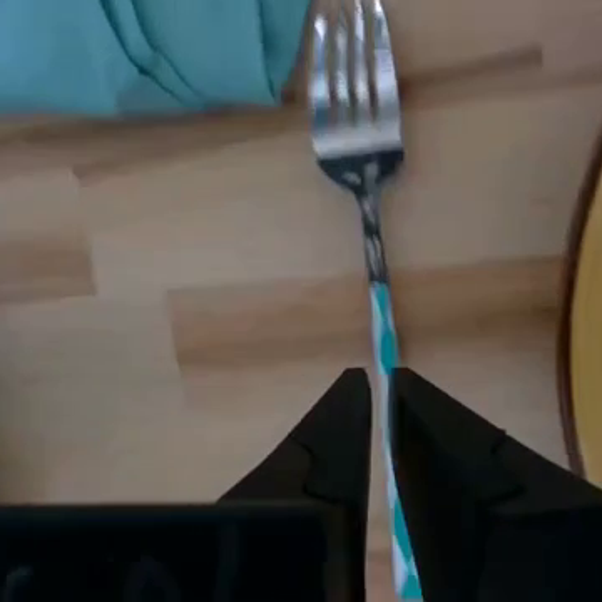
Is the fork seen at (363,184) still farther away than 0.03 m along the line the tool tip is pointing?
Yes.
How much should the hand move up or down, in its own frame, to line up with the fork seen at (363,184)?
0.034 m up.
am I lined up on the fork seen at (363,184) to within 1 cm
No.
